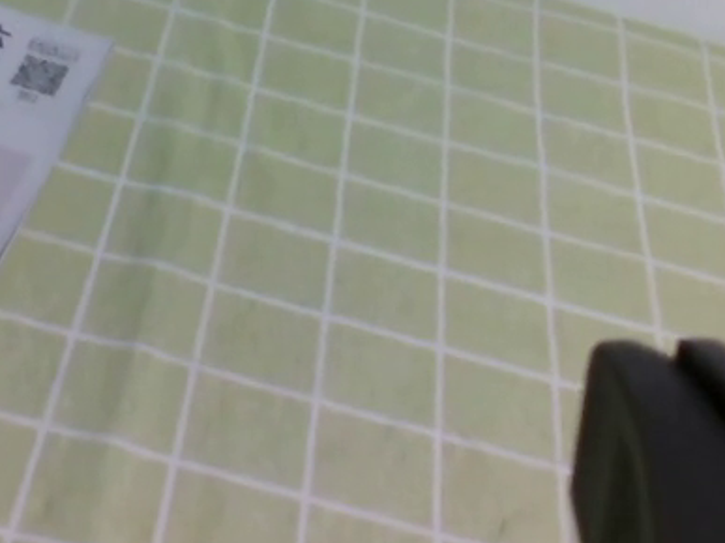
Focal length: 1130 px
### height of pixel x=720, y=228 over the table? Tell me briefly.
Relative to the table, the height of pixel x=720, y=228 is 0.0 inches.

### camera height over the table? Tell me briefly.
The camera is 15.1 inches above the table.

